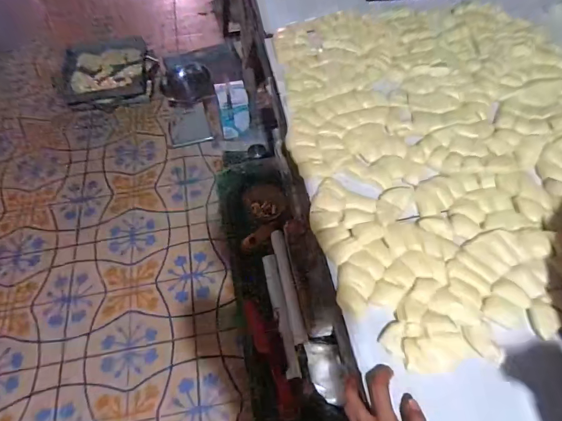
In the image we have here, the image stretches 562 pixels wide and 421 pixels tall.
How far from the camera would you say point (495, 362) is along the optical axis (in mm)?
448

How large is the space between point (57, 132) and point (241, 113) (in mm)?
1052

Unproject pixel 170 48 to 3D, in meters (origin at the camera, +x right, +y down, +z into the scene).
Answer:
(-0.710, -1.043, 2.351)

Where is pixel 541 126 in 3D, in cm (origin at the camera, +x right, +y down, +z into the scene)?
(47.0, -15.2, 65.7)

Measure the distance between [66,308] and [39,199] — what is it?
559mm

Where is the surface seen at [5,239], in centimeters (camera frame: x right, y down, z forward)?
(-121.2, 12.7, 158.8)

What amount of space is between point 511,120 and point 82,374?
1.561 m

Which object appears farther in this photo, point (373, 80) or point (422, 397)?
point (373, 80)

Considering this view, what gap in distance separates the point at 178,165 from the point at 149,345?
85.3cm

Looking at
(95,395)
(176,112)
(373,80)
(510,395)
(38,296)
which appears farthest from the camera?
(176,112)

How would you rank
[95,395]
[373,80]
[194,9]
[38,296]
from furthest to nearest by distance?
[194,9]
[38,296]
[95,395]
[373,80]

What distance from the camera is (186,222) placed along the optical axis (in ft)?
5.421

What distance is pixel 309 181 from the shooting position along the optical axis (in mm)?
617

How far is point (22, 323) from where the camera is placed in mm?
1443

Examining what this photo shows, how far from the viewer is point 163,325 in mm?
1414

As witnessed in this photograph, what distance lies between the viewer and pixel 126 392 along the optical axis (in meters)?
1.309

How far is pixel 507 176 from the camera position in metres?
0.590

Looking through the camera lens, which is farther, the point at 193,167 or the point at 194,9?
the point at 194,9

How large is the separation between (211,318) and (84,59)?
166.0 centimetres

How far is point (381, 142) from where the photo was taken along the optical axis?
0.654 metres

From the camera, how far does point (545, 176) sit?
2.009 ft

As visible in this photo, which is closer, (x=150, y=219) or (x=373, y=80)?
(x=373, y=80)

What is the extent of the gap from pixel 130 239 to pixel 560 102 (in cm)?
154.4
